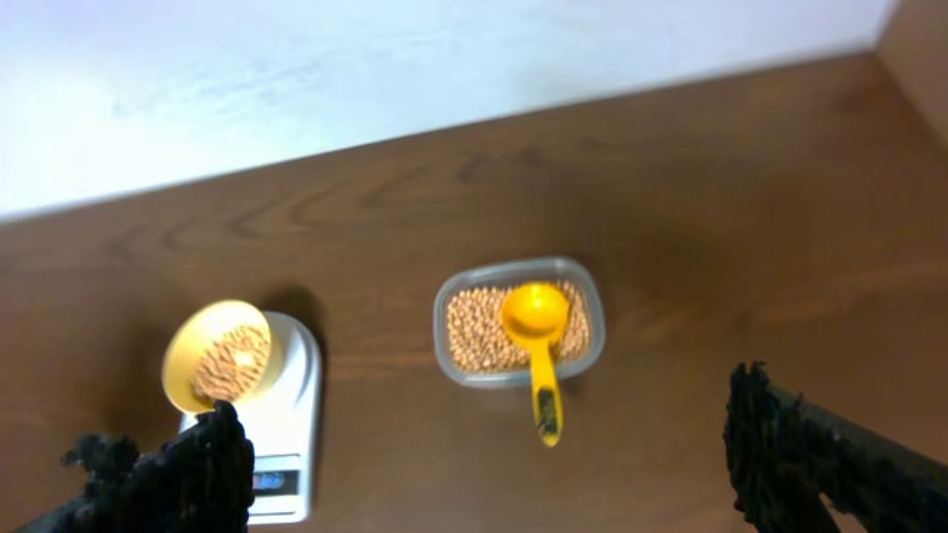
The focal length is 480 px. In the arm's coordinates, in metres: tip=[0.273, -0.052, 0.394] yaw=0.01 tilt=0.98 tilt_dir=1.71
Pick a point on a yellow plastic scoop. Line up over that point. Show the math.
Yellow plastic scoop: pixel (535, 316)
Going straight down, the gripper lands at: (553, 526)
Gap right in the picture ~ -0.001 m
Gap up in the picture ~ 0.183 m
Picture right, in the arm's axes = (cos(yaw), sin(yaw)) = (cos(0.01), sin(0.01)) = (1.000, 0.010)
Picture up, in the arm's axes = (-sin(yaw), cos(yaw)) = (-0.010, 1.000)
Move = gap right * picture right + gap up * picture up = -0.001 * (1.000, 0.010) + 0.183 * (-0.010, 1.000) = (-0.003, 0.183) m
Goal = tip + move = (0.273, -0.052) + (-0.003, 0.183) = (0.270, 0.131) m
Distance to move = sqrt((-0.003)**2 + 0.183**2) = 0.183 m
Already lined up (within 0.02 m)? 0.183 >= 0.02, so no
